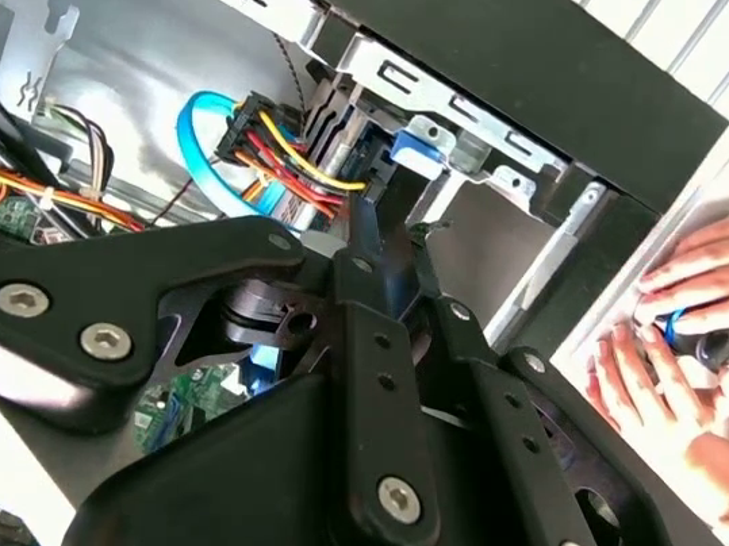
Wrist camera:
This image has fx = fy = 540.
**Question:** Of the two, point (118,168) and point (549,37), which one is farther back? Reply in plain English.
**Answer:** Point (118,168) is the farther one.

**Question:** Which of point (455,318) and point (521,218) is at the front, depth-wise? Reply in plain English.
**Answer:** Point (455,318) is in front.

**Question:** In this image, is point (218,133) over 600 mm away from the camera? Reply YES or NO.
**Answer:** NO

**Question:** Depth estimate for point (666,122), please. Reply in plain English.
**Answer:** Its depth is about 173 mm.

